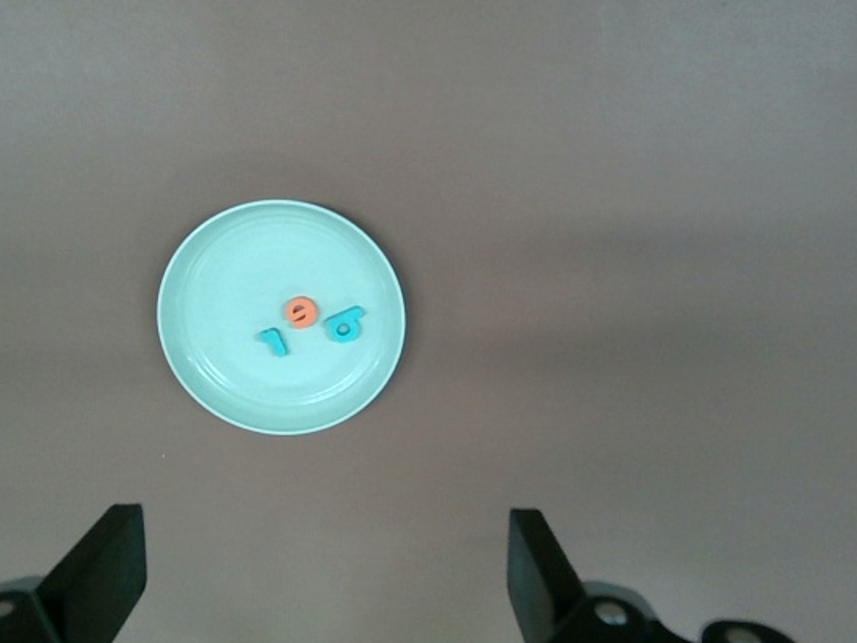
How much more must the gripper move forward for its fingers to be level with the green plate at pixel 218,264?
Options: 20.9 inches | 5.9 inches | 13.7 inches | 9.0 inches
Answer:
13.7 inches
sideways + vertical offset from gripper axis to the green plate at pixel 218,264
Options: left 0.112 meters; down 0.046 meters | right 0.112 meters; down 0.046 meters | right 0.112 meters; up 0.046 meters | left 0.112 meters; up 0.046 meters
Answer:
left 0.112 meters; up 0.046 meters
